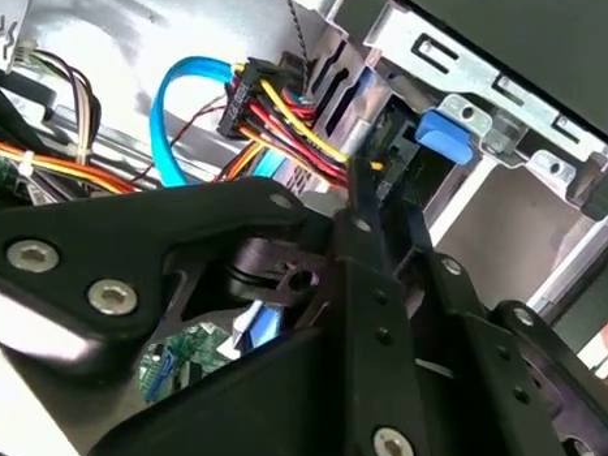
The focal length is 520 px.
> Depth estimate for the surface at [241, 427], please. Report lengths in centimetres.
6.7 centimetres.
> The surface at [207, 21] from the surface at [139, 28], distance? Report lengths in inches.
Somewhere around 1.4 inches.
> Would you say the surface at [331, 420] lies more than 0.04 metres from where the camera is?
yes
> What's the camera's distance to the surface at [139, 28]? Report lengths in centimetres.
Its depth is about 27.0 centimetres.
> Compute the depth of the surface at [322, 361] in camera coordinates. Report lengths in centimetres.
The surface at [322, 361] sits about 8.3 centimetres away.
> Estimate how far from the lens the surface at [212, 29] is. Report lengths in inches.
It's about 10.7 inches away.
